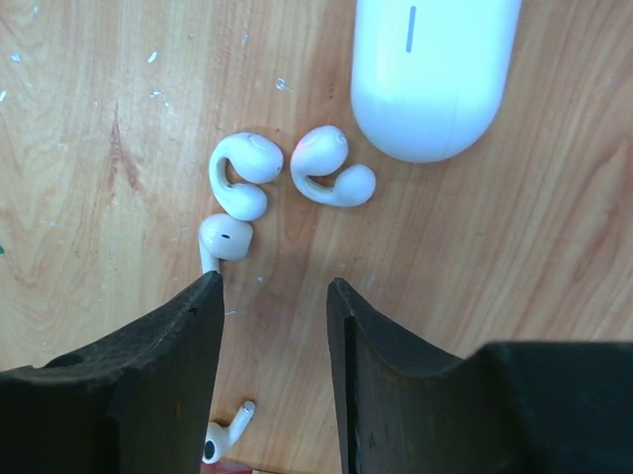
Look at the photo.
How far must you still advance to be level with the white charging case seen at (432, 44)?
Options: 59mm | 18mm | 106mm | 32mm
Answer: 18mm
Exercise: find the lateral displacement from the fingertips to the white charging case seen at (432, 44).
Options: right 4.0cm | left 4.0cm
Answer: right 4.0cm
